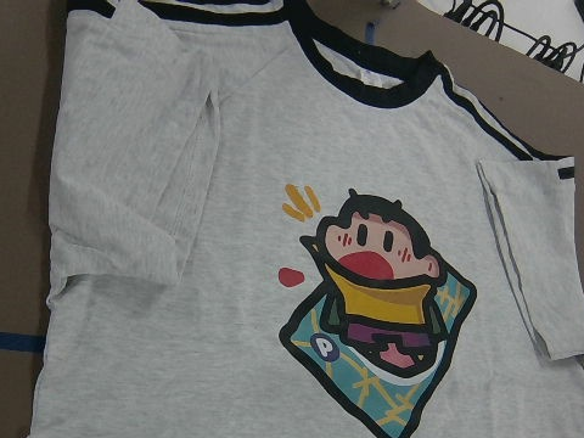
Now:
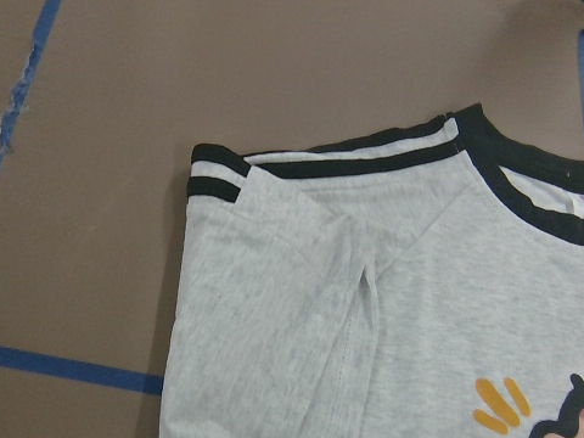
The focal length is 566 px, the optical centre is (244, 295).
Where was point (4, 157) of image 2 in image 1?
out of view
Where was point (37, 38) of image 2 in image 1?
out of view
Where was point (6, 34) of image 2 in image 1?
out of view
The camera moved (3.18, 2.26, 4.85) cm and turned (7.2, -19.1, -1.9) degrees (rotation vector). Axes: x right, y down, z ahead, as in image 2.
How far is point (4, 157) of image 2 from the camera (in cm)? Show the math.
Match in image 1: out of view, so can't triangulate
Estimated depth ≈ 33.7 cm
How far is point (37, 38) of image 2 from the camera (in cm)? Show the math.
Match in image 1: out of view, so can't triangulate
Estimated depth ≈ 37.1 cm
